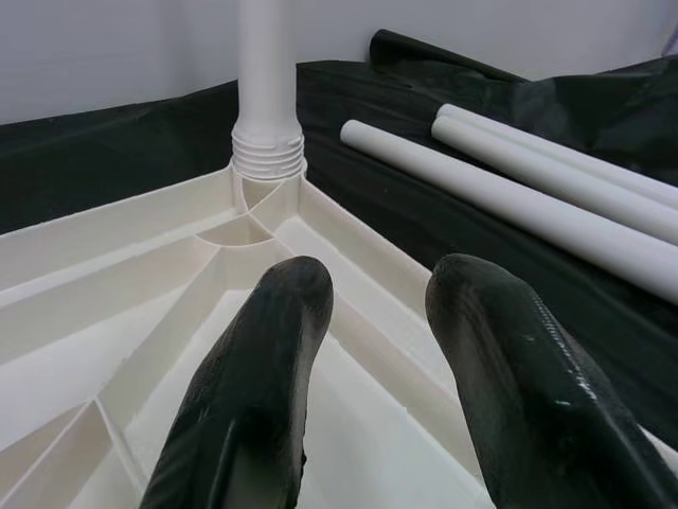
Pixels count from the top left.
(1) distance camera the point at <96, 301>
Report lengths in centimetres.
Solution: 22 cm.
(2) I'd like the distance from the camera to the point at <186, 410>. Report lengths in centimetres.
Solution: 6 cm.
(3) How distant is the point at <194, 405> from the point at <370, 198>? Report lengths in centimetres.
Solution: 32 cm.
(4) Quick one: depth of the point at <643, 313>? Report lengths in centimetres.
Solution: 29 cm.
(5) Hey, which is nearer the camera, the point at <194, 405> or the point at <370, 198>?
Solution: The point at <194, 405>.
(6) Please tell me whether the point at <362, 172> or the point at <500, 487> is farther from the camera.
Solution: The point at <362, 172>.
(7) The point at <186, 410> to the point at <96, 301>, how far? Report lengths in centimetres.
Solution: 19 cm.
